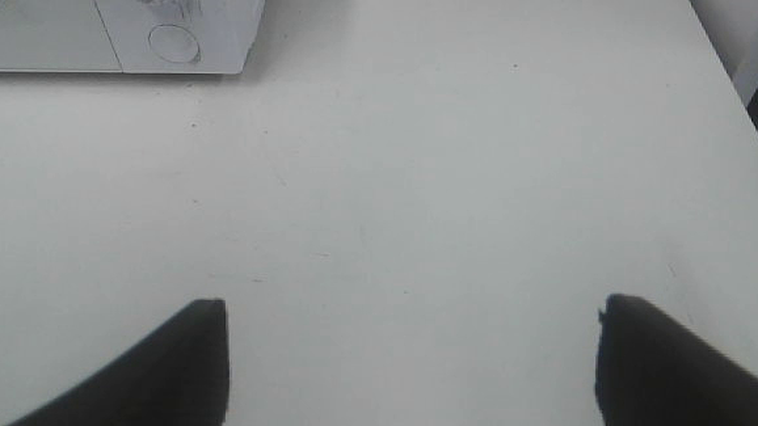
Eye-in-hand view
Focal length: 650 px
Query: How wide is the round button at 173,42, so I know how far to open the claw, in cm?
Result: 3.5 cm
Query: What distance is the round button at 173,42 from the camera at, in cm?
Result: 49.1 cm
